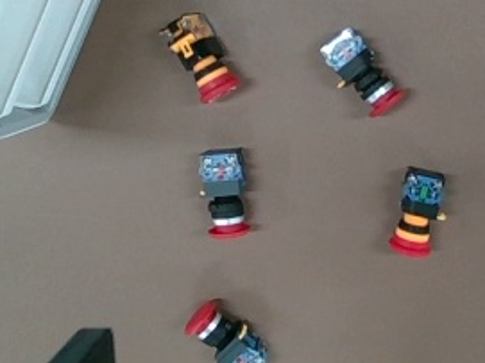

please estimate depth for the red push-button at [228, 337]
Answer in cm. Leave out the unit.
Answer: 67.9
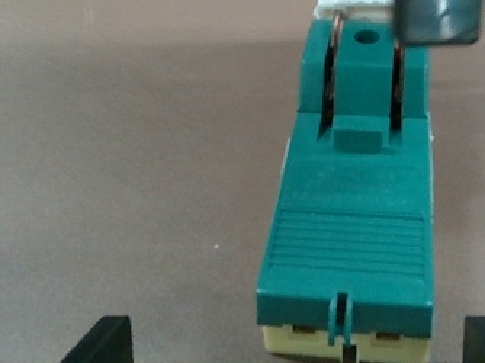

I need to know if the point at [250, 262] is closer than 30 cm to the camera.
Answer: Yes.
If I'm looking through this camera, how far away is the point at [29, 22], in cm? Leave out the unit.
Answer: 31.7
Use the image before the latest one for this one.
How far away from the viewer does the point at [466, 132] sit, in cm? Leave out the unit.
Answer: 60.8
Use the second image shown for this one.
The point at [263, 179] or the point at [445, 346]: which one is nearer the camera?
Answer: point at [445, 346]
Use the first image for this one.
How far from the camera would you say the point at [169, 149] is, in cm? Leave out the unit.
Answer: 66.4
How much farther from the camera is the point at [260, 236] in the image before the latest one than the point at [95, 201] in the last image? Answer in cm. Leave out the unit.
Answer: 45.6
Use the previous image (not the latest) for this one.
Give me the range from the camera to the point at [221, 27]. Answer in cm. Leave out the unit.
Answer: 62.7
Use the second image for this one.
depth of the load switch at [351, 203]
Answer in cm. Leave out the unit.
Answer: 15.4
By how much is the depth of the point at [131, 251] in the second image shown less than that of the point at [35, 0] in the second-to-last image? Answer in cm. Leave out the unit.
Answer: 35.3
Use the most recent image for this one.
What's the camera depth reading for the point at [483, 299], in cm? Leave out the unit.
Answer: 16.1
